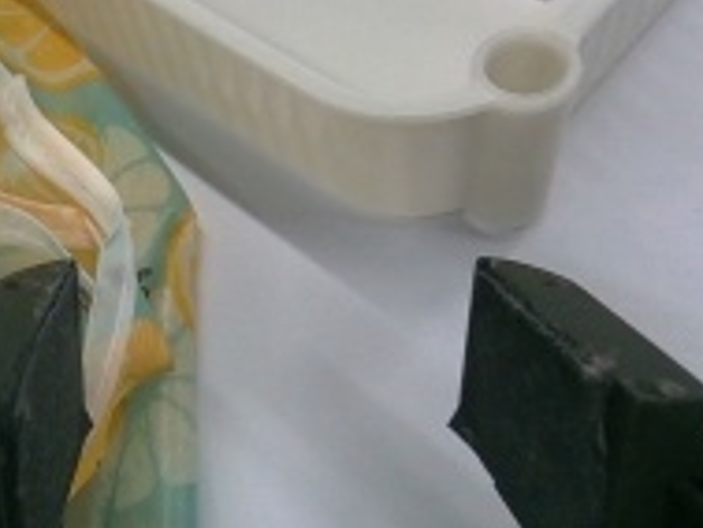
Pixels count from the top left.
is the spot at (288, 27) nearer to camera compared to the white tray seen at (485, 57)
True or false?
false
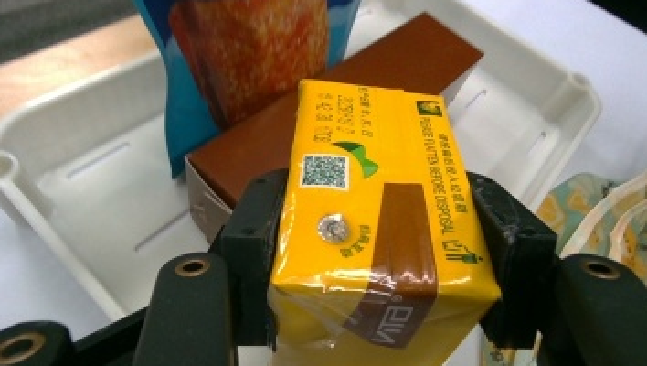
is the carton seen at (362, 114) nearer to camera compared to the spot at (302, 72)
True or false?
true
